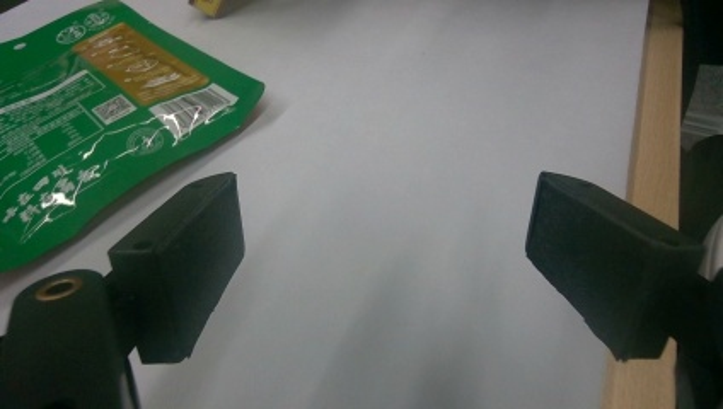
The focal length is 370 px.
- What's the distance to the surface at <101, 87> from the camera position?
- Close to 22 cm.
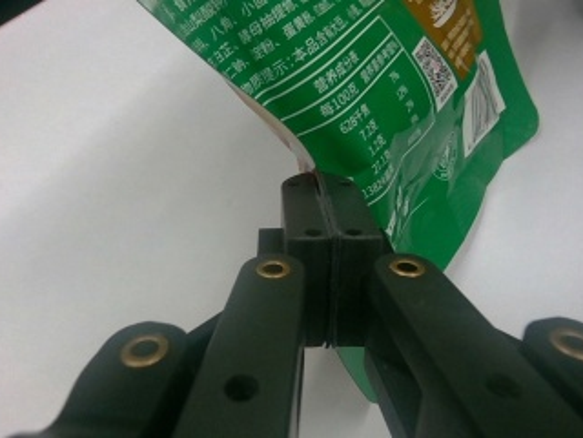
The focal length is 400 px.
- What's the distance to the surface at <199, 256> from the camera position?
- Close to 17 cm.
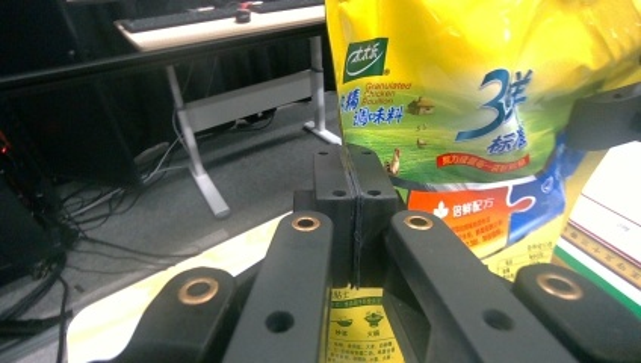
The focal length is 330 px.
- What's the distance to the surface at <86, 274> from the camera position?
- Close to 121 cm.
